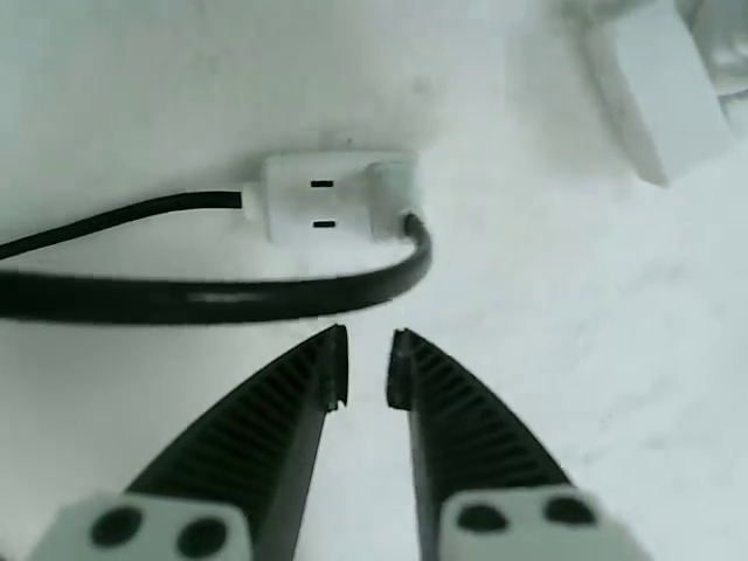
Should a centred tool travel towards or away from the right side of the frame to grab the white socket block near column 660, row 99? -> towards
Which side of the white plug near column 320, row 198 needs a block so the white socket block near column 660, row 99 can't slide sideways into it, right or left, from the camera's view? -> right
